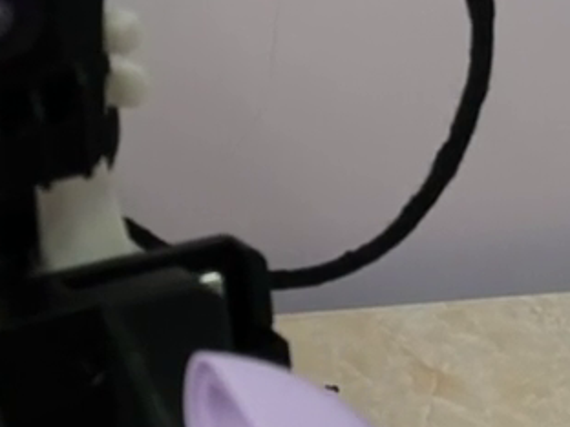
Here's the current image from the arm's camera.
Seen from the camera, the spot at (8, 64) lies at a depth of 0.14m.
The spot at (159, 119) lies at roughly 0.67m from the camera.
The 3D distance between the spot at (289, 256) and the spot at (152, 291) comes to 0.60m.
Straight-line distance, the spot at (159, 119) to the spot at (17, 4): 0.54m.
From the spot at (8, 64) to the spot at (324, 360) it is 0.56m.
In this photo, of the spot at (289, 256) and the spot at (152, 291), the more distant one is the spot at (289, 256).
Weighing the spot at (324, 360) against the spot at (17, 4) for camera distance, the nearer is the spot at (17, 4).
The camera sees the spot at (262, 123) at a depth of 0.69m.
